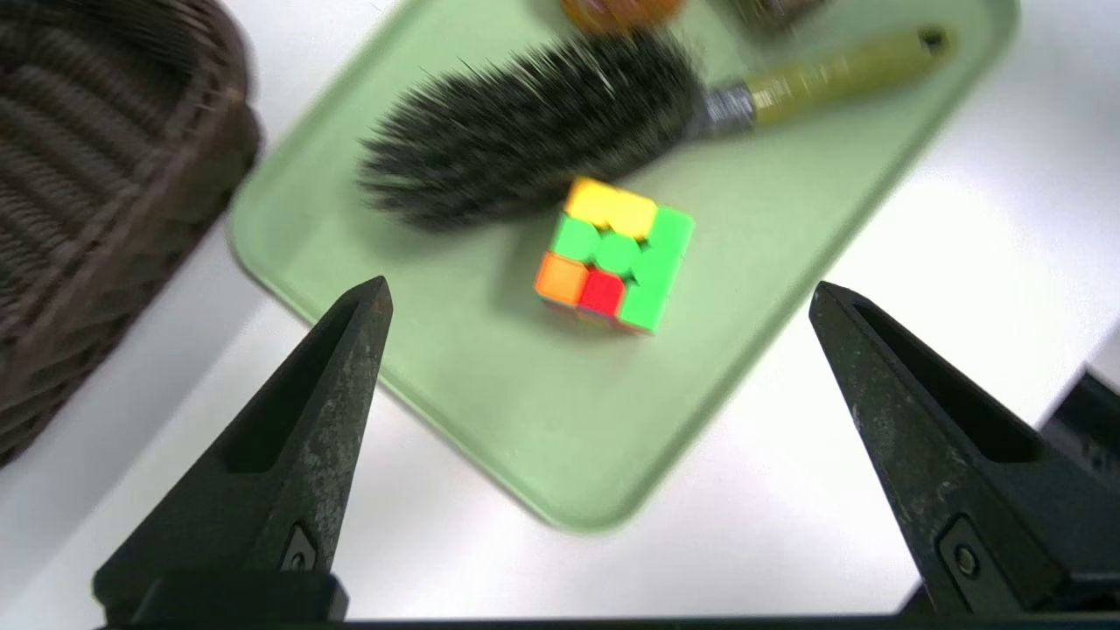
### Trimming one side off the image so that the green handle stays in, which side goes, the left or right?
left

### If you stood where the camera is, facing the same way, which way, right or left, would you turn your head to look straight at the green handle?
right

